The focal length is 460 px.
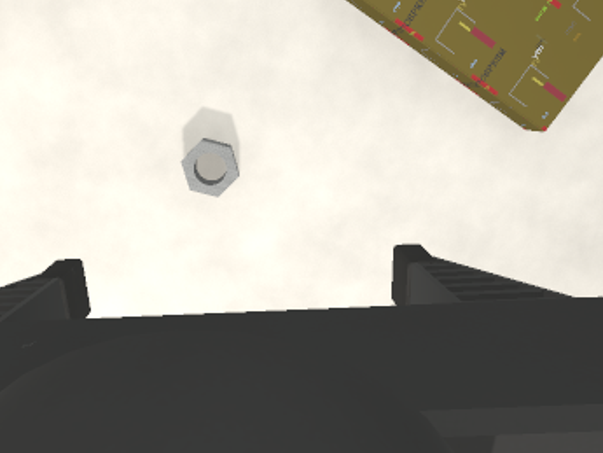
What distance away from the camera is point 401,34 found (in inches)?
13.22

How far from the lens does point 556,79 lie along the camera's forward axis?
0.349 m

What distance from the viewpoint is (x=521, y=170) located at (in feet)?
1.285

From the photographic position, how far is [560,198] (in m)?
0.403

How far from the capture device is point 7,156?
33.0 cm

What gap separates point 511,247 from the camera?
410 mm
